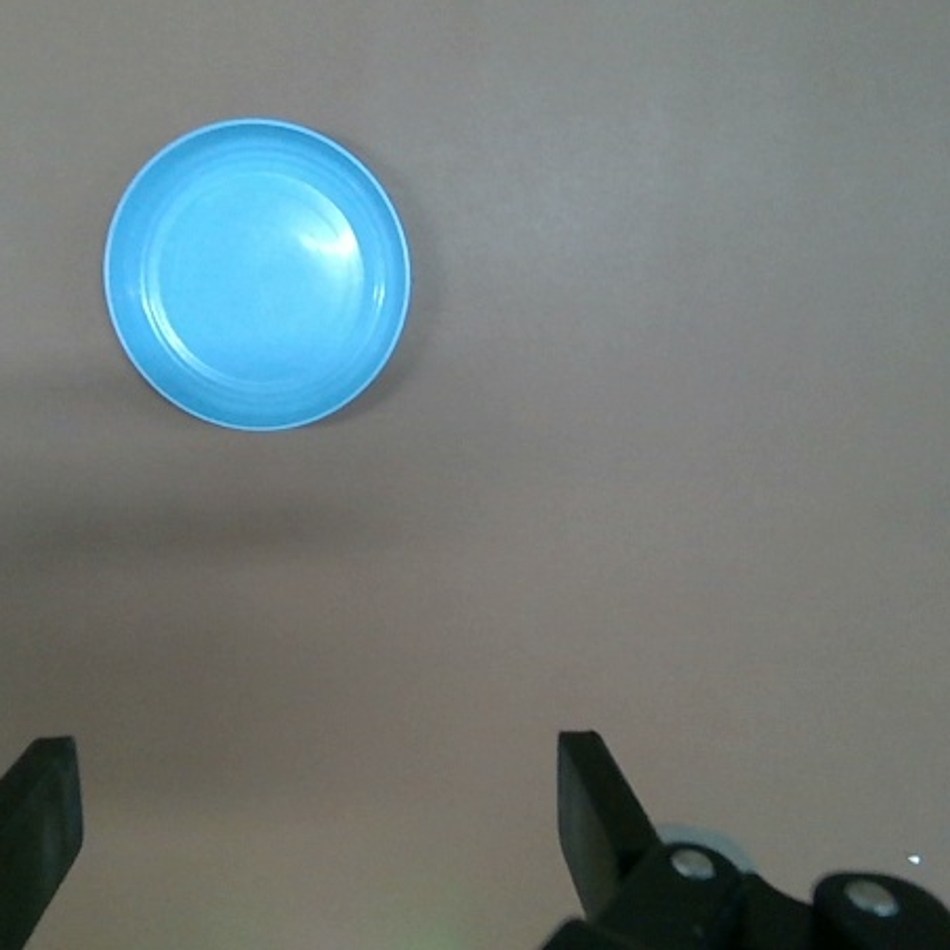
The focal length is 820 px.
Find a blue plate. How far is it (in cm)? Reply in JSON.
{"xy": [257, 274], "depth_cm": 53.9}
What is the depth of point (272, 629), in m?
0.598
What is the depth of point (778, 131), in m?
0.518
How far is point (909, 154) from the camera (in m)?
0.518
